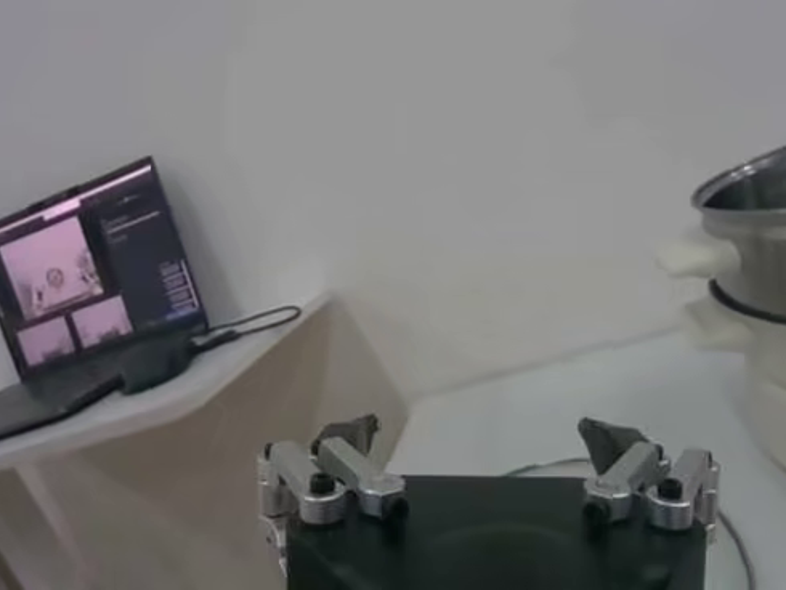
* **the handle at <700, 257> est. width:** 5.5 centimetres
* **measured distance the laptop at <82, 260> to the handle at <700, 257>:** 82.0 centimetres
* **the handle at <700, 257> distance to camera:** 36.3 centimetres
